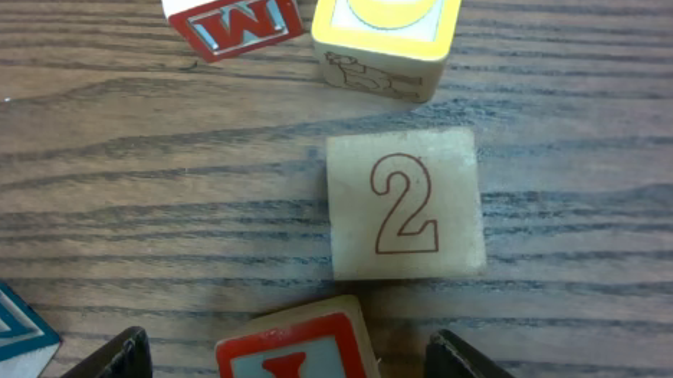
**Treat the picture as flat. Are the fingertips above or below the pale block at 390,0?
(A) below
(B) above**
(A) below

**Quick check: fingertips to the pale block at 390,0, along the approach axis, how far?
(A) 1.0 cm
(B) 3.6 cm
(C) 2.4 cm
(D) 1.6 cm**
(B) 3.6 cm

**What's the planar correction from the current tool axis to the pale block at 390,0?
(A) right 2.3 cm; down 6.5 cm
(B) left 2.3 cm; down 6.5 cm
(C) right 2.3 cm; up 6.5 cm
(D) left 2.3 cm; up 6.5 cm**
(C) right 2.3 cm; up 6.5 cm

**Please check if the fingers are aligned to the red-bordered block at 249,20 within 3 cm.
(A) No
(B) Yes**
(A) No

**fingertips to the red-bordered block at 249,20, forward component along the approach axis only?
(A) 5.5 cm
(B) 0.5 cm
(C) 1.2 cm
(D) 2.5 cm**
(A) 5.5 cm

